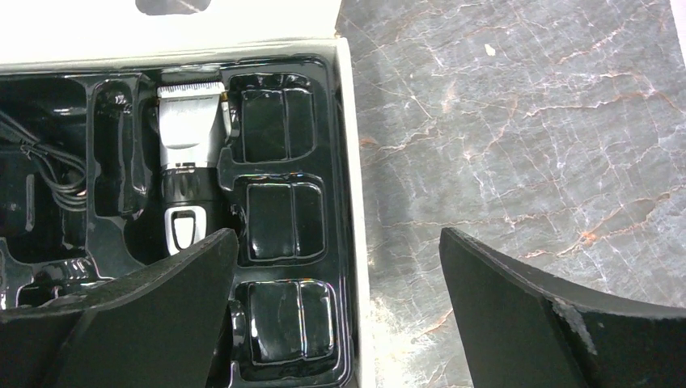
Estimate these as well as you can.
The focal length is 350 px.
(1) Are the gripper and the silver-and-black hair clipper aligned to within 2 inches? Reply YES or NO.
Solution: NO
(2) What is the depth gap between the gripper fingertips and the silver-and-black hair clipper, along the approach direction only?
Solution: 3.6 inches
